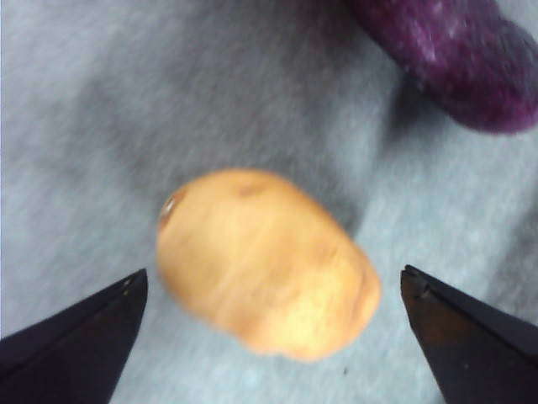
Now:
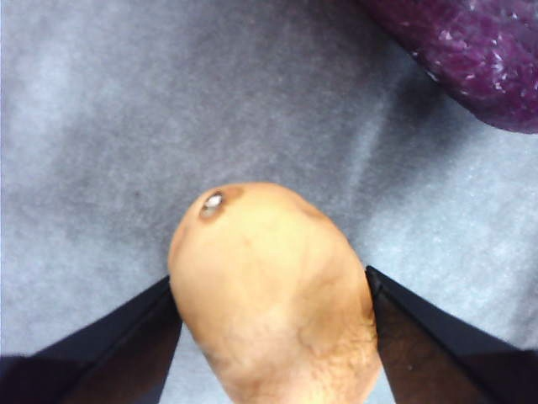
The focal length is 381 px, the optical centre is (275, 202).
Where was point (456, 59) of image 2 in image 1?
[439, 74]
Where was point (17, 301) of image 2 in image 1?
[75, 263]
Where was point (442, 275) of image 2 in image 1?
[425, 255]
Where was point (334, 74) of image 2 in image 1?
[341, 83]
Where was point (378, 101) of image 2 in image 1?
[376, 106]
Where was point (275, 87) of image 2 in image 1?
[293, 92]
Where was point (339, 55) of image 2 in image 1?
[345, 68]
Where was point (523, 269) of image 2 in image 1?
[493, 253]
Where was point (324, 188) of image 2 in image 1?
[330, 177]
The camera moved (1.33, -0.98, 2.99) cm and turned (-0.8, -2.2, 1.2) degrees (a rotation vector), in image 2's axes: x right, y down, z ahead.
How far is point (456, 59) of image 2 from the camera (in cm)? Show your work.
Match in image 1: (439, 74)
Lens distortion: small
Without the rotation = (439, 74) rotated by (0.8, 2.2, -1.2) degrees = (455, 62)
Shift in y = 62 - 59 = 3 px, too small to triangulate
Estimated depth ≈ 12.4 cm
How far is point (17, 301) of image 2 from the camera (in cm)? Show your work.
Match in image 1: (75, 263)
Lens distortion: small
Without the rotation = (75, 263) rotated by (0.8, 2.2, -1.2) degrees = (95, 260)
Shift in x = 95 - 17 = 78 px
Pixels from centre = 95 - 275 = -180 px
Depth = (focal length × move right - pixels from centre × move ahead) / shift = (381 × 1.33 - (-180) × 2.99) / 78 = (506.73 - (-538.2)) / 78 = 1044.93 / 78 = 13.4 cm
